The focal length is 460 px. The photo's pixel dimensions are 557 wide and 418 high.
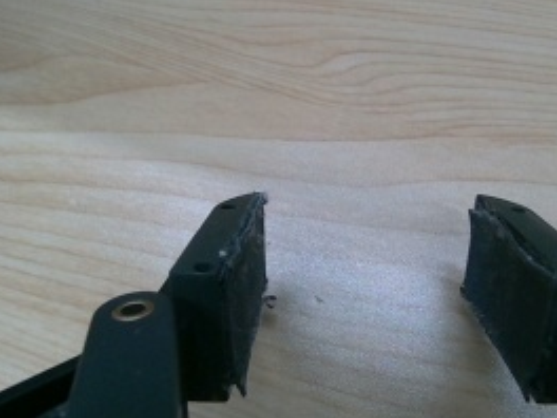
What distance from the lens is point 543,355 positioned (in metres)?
0.067

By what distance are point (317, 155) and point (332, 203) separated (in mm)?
17

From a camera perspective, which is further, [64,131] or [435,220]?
[64,131]

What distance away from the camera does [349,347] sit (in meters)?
0.104

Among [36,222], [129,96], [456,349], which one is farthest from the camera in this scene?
[129,96]

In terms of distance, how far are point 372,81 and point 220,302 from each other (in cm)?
10.2

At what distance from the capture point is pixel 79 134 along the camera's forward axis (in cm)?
15.0

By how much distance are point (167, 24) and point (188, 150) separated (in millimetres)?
63

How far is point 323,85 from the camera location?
148 mm

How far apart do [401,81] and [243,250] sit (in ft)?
0.301

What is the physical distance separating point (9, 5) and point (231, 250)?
173mm

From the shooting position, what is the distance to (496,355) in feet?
0.320

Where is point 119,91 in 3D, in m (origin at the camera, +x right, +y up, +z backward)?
(-0.052, 0.039, -0.158)

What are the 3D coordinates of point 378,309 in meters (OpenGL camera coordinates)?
(0.024, -0.024, -0.107)

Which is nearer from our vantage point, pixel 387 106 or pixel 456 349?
pixel 456 349

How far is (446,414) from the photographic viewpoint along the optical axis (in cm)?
9.3

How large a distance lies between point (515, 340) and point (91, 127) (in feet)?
0.439

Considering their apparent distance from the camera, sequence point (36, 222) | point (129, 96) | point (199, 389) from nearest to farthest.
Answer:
point (199, 389) < point (36, 222) < point (129, 96)

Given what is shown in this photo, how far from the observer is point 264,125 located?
142 millimetres

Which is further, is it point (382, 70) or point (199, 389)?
point (382, 70)

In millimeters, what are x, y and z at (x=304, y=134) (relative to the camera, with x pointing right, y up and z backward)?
(8, 23, -139)

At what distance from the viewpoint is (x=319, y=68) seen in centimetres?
15.3

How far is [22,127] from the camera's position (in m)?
0.155
